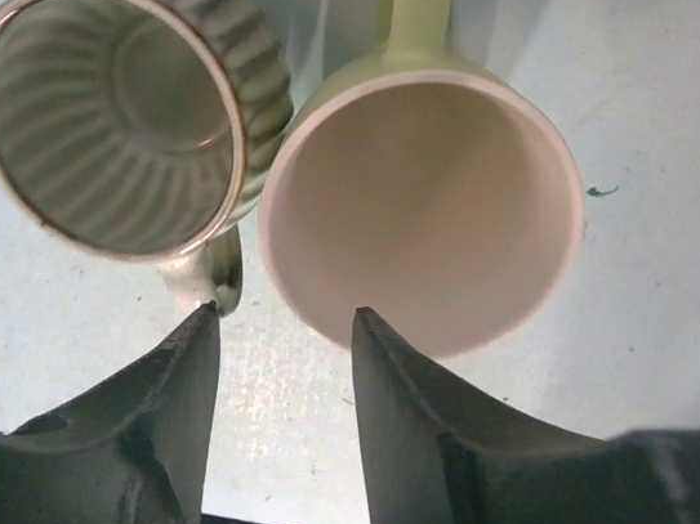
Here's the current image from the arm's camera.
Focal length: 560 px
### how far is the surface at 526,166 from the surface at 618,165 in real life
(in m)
0.100

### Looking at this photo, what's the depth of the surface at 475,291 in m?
0.169

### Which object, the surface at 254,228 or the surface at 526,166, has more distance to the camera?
surface at 254,228

